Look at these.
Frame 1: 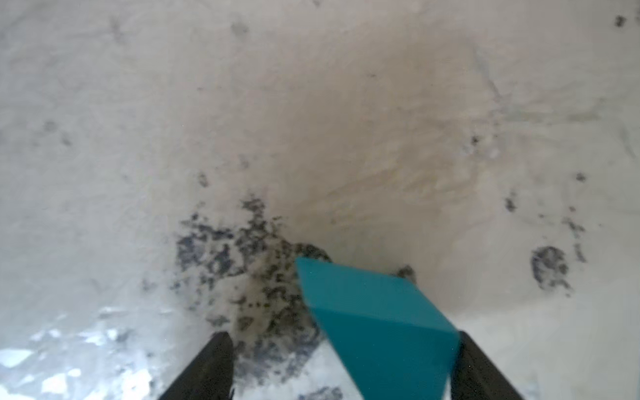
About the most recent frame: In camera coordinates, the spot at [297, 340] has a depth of 4.4 in.
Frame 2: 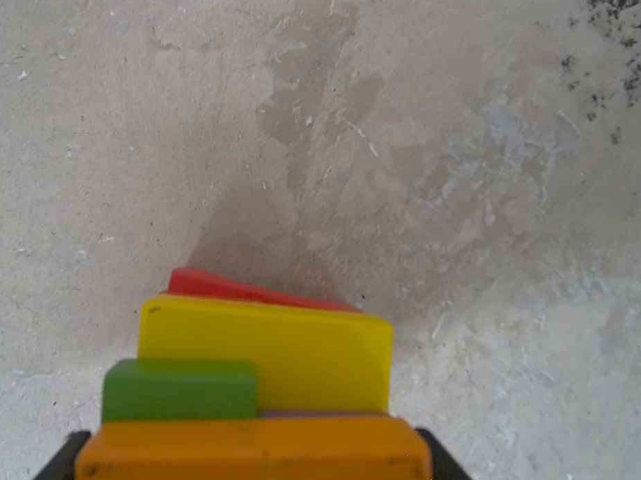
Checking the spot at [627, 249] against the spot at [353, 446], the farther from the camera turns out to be the spot at [627, 249].
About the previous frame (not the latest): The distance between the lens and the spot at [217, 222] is 4.0 in.
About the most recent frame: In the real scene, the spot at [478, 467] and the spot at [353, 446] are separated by 4.4 in, point to point.
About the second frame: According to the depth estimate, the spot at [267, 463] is 3.1 in from the camera.
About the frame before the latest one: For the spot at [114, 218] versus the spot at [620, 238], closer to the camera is the spot at [114, 218].
